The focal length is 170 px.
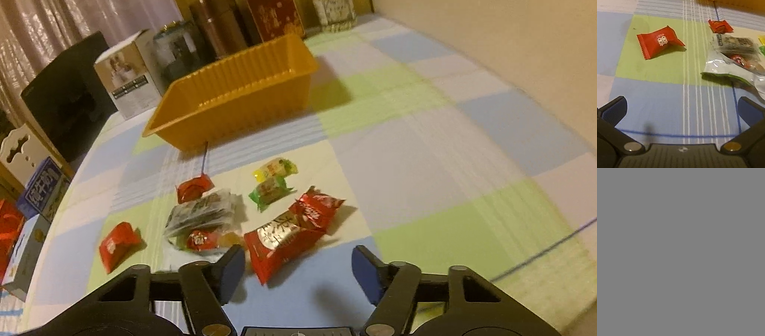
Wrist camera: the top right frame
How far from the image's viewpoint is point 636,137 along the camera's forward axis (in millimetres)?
193

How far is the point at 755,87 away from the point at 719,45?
8.8 cm

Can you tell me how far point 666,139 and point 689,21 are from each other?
8.90 inches

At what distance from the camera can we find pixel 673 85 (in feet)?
0.779

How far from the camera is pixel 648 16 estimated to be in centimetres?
30.6

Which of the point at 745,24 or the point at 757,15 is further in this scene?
the point at 757,15

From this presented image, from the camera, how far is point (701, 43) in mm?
289

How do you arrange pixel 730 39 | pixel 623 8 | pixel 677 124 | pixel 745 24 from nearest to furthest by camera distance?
pixel 677 124 → pixel 730 39 → pixel 623 8 → pixel 745 24

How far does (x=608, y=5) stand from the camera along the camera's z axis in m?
0.311

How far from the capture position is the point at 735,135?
20.9 cm

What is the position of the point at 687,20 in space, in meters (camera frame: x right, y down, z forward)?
(0.013, -0.123, 0.316)

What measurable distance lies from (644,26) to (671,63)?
3.72 inches

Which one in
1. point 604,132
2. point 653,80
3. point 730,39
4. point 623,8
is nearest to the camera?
point 604,132

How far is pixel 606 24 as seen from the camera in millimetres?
280

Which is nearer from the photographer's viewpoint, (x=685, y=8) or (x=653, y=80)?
(x=653, y=80)

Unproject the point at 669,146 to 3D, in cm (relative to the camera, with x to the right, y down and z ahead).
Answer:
(-0.4, 2.5, 6.6)

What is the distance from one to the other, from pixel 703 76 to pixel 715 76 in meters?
0.020

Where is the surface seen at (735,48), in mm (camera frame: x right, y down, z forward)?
(89, -55, 260)

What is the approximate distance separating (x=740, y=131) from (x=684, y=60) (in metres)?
0.136

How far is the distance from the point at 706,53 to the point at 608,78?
0.527ft

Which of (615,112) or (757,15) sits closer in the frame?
(615,112)

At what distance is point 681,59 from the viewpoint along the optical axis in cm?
26.3

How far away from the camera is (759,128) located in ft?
0.244
